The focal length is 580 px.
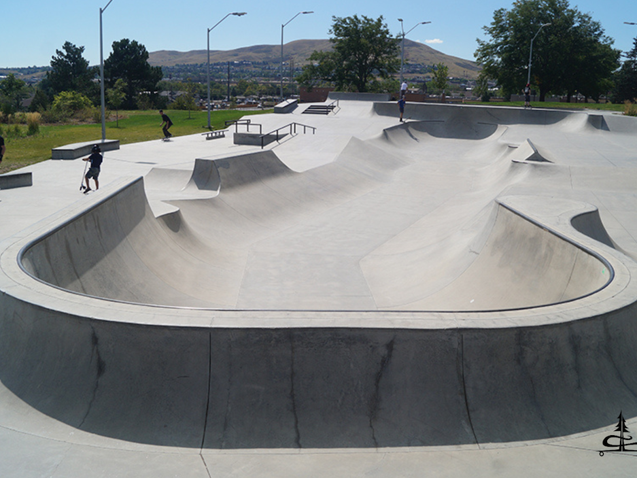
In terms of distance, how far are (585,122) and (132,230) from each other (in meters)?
32.9

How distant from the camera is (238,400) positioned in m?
5.43

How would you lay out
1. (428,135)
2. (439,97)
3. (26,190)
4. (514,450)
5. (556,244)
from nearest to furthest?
1. (514,450)
2. (556,244)
3. (26,190)
4. (428,135)
5. (439,97)

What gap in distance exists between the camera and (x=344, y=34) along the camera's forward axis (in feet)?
241

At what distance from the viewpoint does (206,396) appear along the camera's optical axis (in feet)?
17.9

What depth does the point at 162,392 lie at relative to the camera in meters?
5.48

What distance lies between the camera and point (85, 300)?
20.0ft

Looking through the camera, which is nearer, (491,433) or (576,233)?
(491,433)

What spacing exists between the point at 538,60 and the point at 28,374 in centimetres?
7014

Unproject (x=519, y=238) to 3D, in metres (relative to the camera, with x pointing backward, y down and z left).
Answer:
(-10.43, -0.01, -3.70)

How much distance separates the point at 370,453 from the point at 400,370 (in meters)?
0.81

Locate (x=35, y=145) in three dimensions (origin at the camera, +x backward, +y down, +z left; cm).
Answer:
(-2909, -464, 1400)

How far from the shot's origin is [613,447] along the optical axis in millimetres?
5141

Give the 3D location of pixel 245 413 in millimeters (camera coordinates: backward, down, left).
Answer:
(-5393, 1626, 681)

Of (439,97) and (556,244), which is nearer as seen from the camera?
(556,244)

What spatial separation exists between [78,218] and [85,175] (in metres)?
7.65

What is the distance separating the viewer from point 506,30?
2623 inches

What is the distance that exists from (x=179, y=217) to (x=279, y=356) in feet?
31.1

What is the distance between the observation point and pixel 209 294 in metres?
11.6

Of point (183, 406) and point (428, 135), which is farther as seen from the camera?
point (428, 135)

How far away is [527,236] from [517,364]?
16.7 ft

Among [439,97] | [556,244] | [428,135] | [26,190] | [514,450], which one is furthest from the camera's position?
[439,97]

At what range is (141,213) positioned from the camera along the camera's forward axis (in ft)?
41.5
